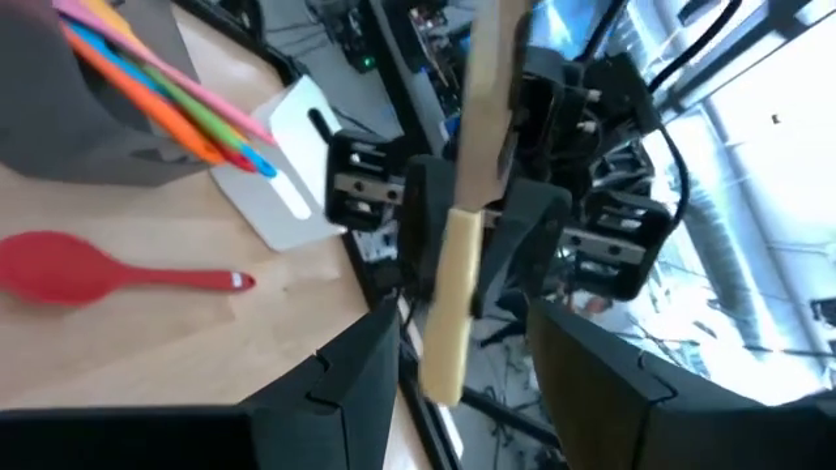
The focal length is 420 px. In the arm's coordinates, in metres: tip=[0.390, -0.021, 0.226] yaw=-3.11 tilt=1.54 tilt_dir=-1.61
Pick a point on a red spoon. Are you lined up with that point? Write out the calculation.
Red spoon: at (56, 269)
Where the gripper would land, going straight down: left of the image
Error right in the image ≈ -0.039 m (measured in the arm's xy plane; from this camera angle, the point appears right of the landing spot)
Error up in the image ≈ 0.106 m
Image right, in the arm's axes = (cos(yaw), sin(yaw)) = (cos(-3.11), sin(-3.11)) = (-1.000, -0.032)
Image up, in the arm's axes = (-sin(yaw), cos(yaw)) = (0.032, -1.000)
Move = error right × image right + error up × image up = -0.039 × (-1.000, -0.032) + 0.106 × (0.032, -1.000) = (0.042, -0.105) m
Target = tip + move = (0.390, -0.021) + (0.042, -0.105) = (0.432, -0.126) m
Distance to move = √(0.042² + (-0.105)²) = 0.113 m
Lined up (within 0.02 m)? 0.113 ≥ 0.02, so no
